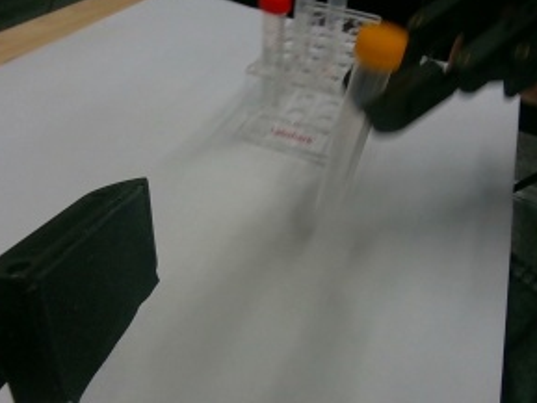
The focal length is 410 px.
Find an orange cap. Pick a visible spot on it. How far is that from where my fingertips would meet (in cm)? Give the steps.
Where the fingertips would meet: at (342, 207), depth ≈ 11.4 cm
Orange cap: at (381, 45), depth ≈ 16.2 cm
Forward = object depth − fingertip depth = 16.2 − 11.4 = 4.8 cm
Right of the fingertips ≈ 2.0 cm
Down from the fingertips ≈ -6.2 cm
Distance = √(forward² + right² + down²) = √(4.8² + 2.0² + (-6.2)²) = 8.1 cm
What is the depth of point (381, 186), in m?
0.335
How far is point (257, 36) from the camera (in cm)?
50.6
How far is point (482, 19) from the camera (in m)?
0.198
